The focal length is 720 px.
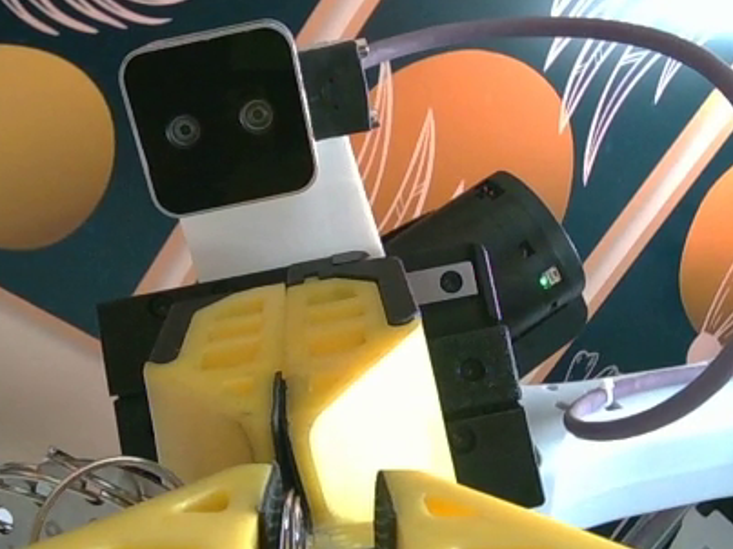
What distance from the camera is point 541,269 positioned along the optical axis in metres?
0.255

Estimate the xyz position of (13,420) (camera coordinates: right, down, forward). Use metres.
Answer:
(-0.325, 0.135, 0.646)

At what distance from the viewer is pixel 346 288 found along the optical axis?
5.92 inches

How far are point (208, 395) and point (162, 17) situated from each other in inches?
21.23

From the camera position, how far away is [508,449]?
180mm

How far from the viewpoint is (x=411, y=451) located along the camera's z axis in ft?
0.392

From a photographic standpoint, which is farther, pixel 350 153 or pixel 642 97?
pixel 642 97

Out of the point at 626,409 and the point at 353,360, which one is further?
the point at 626,409

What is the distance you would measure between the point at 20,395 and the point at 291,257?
0.560 meters

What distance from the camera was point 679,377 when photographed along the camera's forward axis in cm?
35.5

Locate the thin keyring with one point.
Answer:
[291,542]

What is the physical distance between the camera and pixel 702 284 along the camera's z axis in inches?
29.56

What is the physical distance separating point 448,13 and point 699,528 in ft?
1.415

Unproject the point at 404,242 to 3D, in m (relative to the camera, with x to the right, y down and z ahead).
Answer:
(0.014, -0.012, 0.263)

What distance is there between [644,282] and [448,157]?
0.809 feet

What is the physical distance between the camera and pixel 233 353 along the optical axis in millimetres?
126

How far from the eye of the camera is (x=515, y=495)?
18.0 centimetres

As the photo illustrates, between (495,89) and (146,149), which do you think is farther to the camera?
(495,89)
